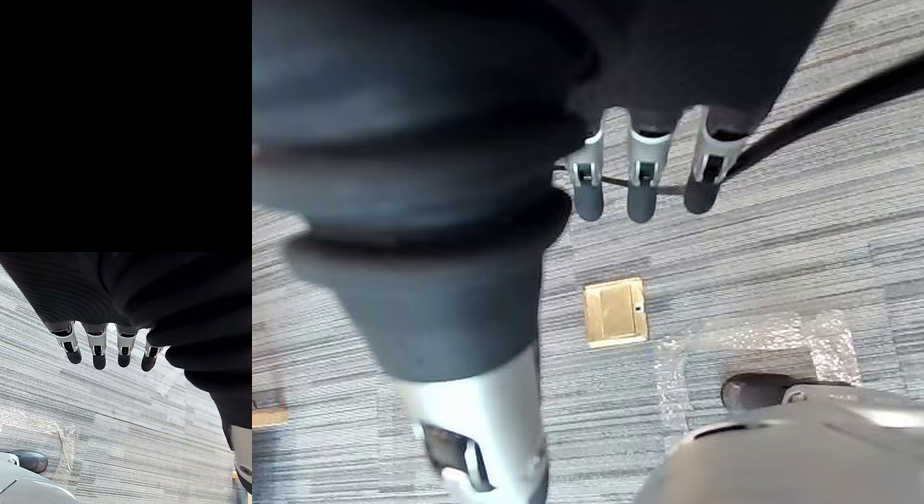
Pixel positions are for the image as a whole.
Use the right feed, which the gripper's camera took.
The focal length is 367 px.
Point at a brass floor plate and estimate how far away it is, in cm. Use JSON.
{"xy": [613, 313], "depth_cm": 67.6}
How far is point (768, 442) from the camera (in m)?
0.155
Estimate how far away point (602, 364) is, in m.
0.666
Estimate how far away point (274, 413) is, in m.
0.886
